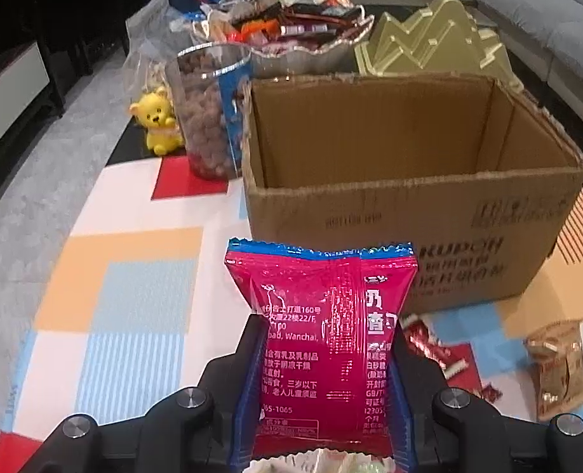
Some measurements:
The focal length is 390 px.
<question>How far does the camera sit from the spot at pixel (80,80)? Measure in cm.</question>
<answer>From the viewpoint of this photo, the spot at pixel (80,80) is 181.6 cm away.</answer>
